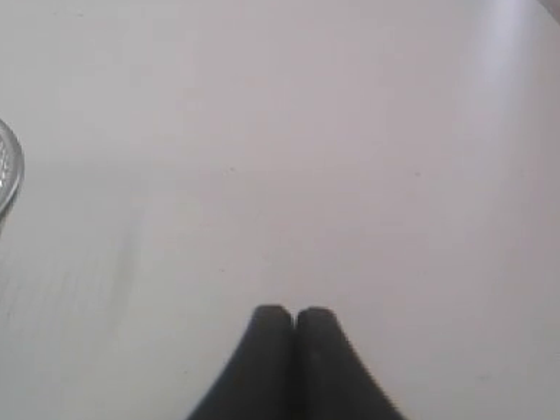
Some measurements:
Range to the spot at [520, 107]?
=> It's roughly 19.4 inches from the lens.
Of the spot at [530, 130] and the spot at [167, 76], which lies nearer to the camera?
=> The spot at [530, 130] is closer to the camera.
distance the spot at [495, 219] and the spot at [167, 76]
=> Straight line: 10.9 inches.
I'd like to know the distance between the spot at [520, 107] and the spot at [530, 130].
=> It's about 1.2 inches.
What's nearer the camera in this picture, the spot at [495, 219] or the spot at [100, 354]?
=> The spot at [100, 354] is the nearer one.
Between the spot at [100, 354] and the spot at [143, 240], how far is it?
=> Just about 3.1 inches.
